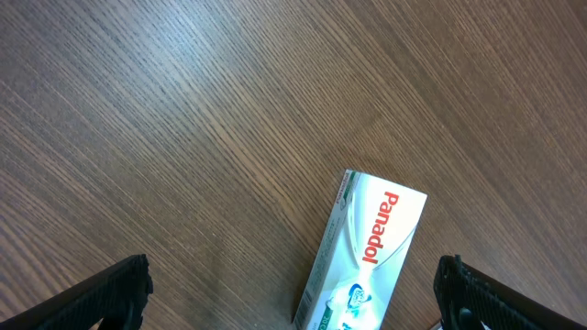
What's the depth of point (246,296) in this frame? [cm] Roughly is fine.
20 cm.
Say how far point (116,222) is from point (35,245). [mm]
47 mm.
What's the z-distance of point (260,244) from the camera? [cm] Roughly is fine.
20 cm.
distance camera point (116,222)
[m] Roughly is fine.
0.18 m.
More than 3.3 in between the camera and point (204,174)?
Yep.
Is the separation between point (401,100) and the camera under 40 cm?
Yep.
